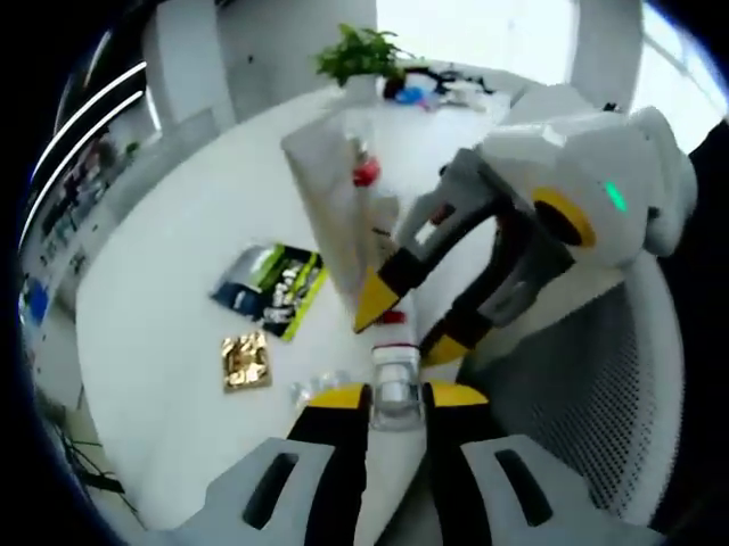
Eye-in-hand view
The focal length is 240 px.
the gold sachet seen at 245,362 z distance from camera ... 21.6 centimetres
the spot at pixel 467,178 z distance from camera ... 10.7 centimetres
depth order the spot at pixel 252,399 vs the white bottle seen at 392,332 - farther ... the spot at pixel 252,399
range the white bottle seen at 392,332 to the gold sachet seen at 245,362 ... 18.0 centimetres
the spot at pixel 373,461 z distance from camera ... 16.5 centimetres
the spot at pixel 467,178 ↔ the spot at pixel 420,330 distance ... 16.4 centimetres
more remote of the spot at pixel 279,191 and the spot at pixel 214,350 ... the spot at pixel 279,191
